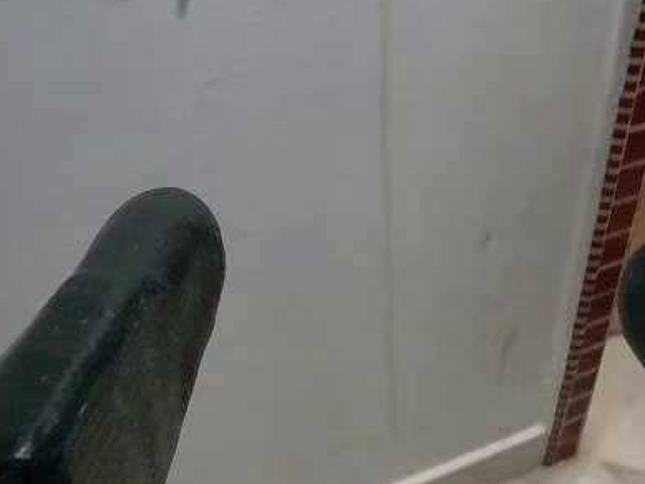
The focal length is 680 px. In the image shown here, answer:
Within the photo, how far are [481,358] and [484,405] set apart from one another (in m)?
0.099

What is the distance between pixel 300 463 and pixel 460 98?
0.503 metres

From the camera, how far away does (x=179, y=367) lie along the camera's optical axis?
87 millimetres

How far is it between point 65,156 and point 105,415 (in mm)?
552

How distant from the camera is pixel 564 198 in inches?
33.02

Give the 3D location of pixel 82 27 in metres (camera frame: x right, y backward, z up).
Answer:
(-0.185, -0.530, 0.166)

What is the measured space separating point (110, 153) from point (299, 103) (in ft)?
0.568

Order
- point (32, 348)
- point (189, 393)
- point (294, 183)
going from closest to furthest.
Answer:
point (32, 348), point (189, 393), point (294, 183)

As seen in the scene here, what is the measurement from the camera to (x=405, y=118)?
691 millimetres

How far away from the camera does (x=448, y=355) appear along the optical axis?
2.945 feet

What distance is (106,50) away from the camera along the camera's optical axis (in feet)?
1.786

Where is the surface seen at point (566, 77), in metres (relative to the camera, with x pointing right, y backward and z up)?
(0.281, -0.746, 0.191)

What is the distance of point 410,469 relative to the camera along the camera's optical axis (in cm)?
99.0

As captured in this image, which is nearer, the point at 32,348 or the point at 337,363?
the point at 32,348

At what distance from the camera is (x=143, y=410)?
74mm

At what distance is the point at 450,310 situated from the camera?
33.73 inches

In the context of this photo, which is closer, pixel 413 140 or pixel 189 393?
pixel 189 393

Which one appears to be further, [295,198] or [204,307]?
[295,198]

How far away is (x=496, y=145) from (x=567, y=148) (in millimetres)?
108

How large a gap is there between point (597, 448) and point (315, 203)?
75.3 centimetres

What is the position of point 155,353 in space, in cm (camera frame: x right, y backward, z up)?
(-1.8, -7.7, -1.2)

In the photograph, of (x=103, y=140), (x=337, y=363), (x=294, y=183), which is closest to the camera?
(x=103, y=140)

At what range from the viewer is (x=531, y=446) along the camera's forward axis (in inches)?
42.09
